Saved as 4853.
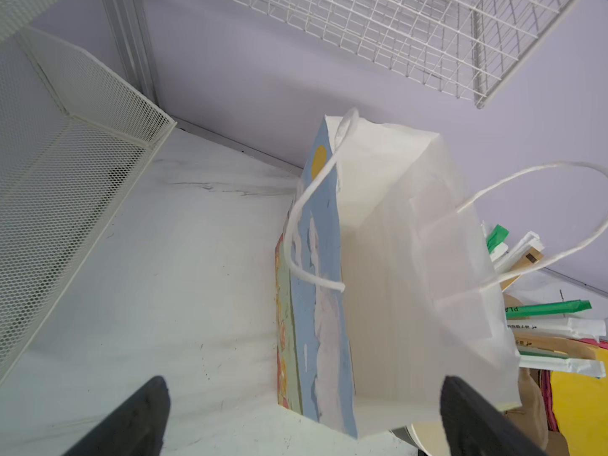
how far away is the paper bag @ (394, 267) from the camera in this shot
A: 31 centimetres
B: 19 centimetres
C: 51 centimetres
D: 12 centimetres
A
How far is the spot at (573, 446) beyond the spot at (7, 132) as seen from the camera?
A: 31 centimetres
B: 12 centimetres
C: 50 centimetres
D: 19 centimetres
B
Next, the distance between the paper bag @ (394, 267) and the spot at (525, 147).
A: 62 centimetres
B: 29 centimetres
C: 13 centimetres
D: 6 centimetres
B
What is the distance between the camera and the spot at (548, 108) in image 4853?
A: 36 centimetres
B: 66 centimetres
A
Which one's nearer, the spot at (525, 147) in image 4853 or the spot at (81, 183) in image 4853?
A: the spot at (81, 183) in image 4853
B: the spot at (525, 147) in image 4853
A
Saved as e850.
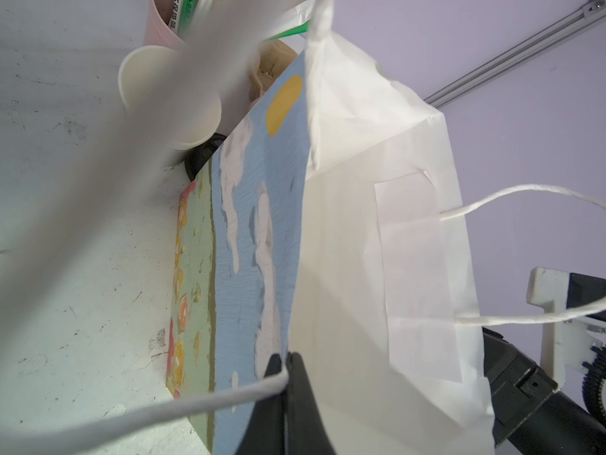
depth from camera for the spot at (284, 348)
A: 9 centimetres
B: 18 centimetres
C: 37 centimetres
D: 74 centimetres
A
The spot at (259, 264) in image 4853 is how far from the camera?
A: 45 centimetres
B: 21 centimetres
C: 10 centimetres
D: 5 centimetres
A
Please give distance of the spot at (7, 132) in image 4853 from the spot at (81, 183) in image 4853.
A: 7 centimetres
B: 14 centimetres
A
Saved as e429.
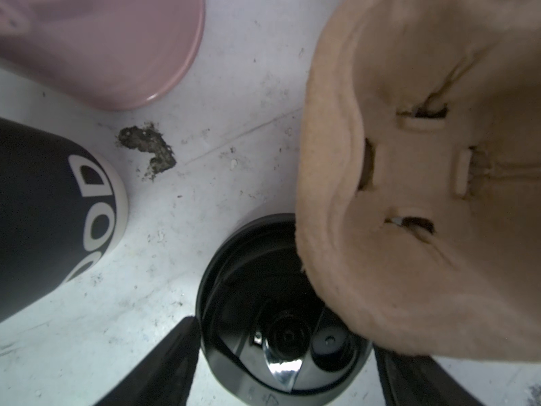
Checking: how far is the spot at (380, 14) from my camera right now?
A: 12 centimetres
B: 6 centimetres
B
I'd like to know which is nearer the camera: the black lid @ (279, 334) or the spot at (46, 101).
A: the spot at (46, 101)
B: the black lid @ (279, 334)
B
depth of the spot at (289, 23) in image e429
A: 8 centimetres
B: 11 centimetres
B
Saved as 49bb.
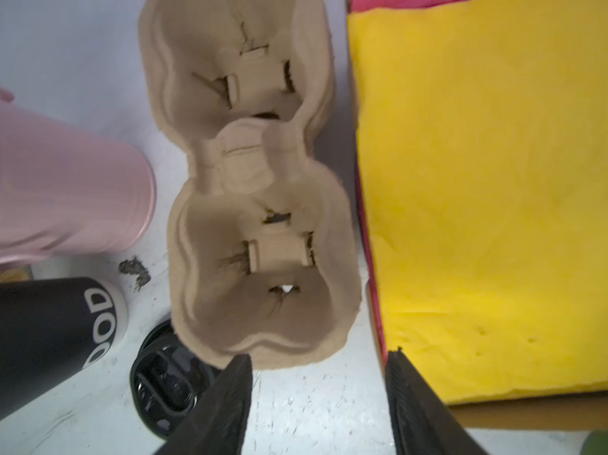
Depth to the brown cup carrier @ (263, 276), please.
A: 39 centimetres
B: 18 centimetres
B
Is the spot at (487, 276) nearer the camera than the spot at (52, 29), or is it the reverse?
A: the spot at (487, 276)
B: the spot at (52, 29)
A
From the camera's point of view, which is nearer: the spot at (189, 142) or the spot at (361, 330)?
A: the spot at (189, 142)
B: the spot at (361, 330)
A
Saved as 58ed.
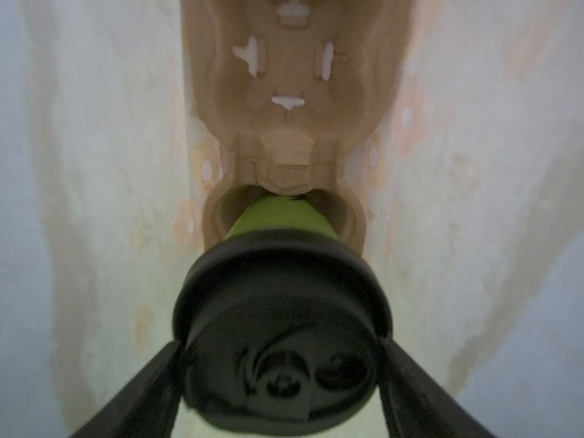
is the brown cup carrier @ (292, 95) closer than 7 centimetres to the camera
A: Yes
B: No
B
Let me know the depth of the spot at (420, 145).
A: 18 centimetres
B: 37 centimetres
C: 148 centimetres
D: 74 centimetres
A
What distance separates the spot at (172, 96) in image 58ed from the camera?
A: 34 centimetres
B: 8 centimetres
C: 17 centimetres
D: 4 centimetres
C
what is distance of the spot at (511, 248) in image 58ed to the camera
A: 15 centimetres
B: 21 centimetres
B
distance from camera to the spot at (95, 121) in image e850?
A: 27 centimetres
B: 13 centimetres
A
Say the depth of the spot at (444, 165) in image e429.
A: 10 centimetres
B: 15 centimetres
A
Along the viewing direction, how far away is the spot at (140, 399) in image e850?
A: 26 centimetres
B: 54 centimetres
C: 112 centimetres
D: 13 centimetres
A
